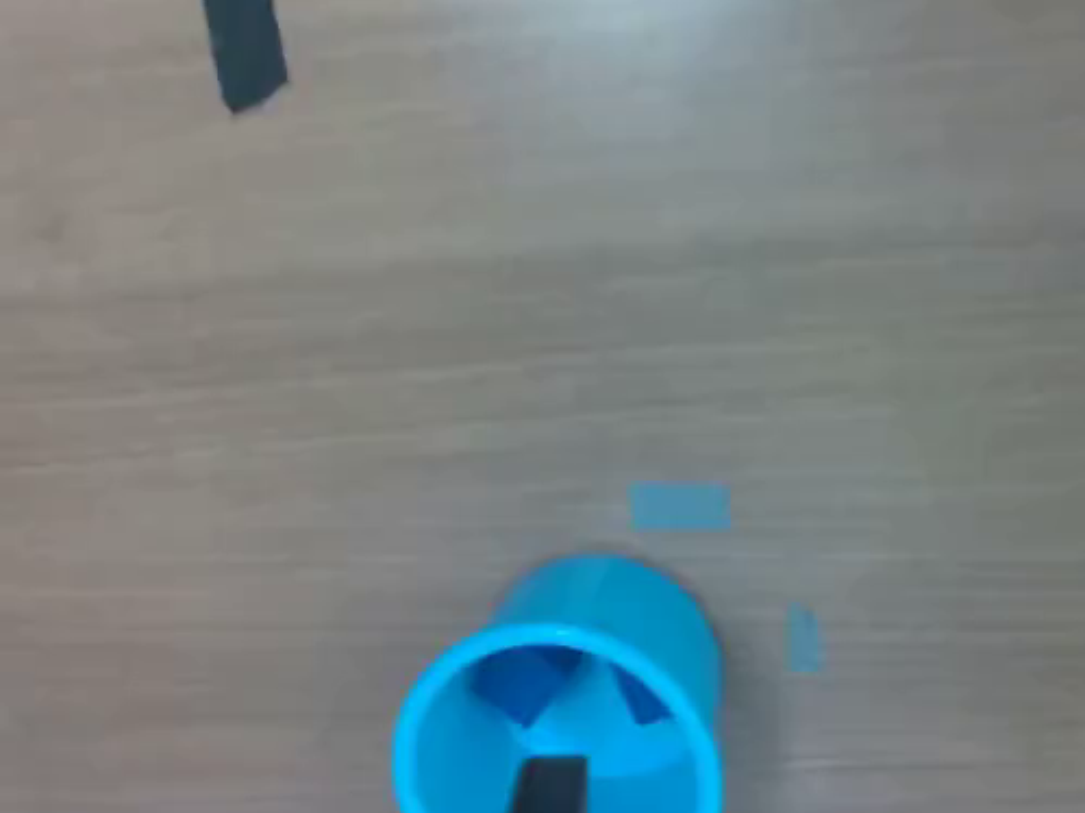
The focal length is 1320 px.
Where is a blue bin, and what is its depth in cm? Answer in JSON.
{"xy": [620, 661], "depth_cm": 38.3}
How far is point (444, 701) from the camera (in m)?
0.412
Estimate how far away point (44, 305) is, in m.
0.457
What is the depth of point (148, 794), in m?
0.506
